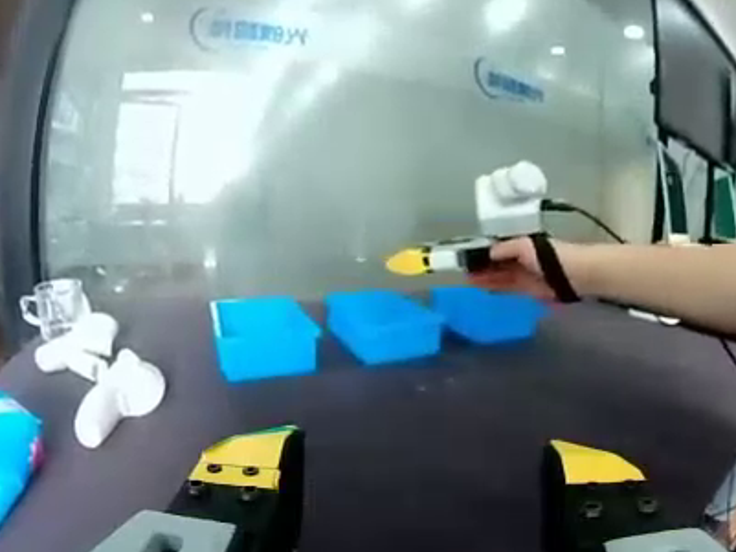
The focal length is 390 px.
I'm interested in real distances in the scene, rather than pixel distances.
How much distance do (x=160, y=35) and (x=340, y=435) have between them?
73.2cm

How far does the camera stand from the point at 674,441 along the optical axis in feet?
0.83

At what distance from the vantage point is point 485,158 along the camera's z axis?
2.859 ft

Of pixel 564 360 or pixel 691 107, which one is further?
pixel 691 107

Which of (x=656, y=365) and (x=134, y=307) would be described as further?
(x=134, y=307)

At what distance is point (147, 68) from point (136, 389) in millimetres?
575

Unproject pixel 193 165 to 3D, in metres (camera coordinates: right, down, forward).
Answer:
(-0.324, -0.196, 0.641)

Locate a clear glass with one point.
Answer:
(54, 303)

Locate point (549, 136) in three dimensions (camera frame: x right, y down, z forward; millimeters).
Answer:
(491, -390, 940)

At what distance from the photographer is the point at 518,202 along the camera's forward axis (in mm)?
355

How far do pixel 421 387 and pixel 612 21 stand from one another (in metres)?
1.43

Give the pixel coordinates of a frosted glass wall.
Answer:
(382, 87)

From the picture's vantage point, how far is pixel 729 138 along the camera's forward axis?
75.6cm

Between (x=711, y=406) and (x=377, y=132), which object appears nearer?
(x=711, y=406)

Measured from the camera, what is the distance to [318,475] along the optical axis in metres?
0.26

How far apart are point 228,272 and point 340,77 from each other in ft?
1.42

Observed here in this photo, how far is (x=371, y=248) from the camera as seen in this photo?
0.81 meters

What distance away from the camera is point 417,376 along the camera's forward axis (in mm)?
435

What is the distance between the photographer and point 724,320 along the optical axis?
0.24 metres
